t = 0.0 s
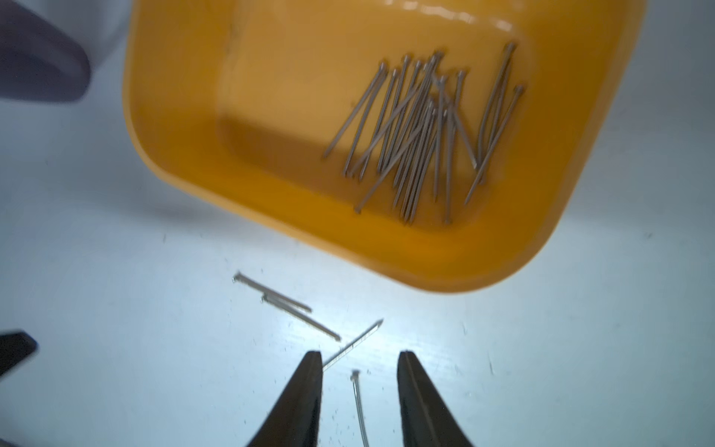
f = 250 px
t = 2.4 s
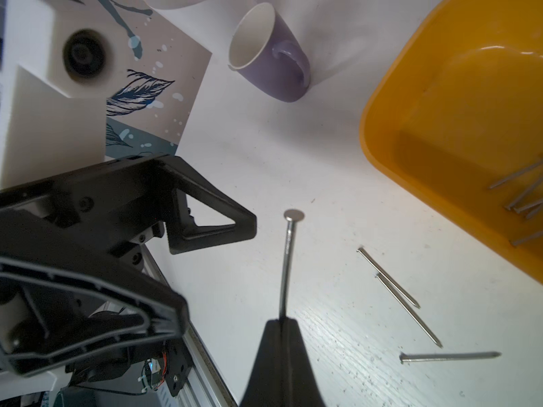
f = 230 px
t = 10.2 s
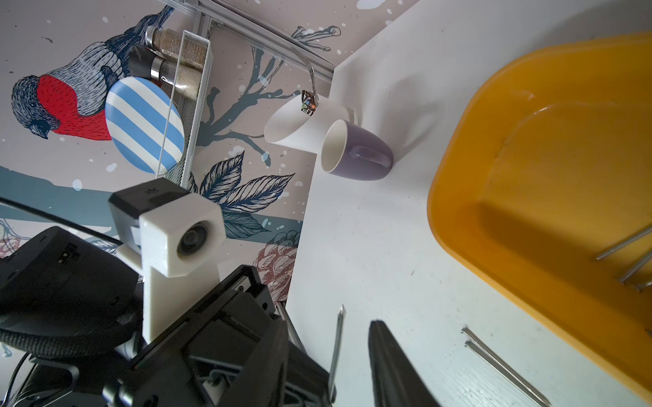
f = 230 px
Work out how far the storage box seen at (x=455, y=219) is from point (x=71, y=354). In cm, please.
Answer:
roughly 31.6 centimetres
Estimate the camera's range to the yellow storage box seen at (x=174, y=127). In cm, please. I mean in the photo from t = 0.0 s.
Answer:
roughly 17.3 centimetres
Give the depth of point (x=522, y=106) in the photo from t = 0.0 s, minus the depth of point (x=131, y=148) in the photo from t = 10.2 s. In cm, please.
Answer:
-36.4 centimetres
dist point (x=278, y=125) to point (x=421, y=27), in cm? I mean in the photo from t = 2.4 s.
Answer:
roughly 21.3 centimetres
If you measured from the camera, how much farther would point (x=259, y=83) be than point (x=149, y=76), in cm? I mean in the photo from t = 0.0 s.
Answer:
roughly 4.0 centimetres
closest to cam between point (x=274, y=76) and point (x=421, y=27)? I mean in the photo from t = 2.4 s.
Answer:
point (x=421, y=27)
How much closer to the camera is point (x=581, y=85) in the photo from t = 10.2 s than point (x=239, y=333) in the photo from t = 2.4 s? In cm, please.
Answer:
16.7 centimetres
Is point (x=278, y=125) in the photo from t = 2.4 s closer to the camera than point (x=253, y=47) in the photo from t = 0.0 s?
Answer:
no
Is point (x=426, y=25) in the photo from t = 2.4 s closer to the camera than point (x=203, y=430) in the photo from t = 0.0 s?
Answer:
yes
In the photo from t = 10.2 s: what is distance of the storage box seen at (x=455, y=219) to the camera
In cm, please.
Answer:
roughly 23.7 centimetres
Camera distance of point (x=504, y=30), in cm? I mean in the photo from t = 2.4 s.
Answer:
roughly 18.5 centimetres
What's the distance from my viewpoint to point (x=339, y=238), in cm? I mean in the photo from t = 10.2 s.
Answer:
roughly 48.2 centimetres
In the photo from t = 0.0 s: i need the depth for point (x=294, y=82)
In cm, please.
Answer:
roughly 19.0 centimetres
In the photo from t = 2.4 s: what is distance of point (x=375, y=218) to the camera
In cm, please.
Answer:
roughly 24.6 centimetres
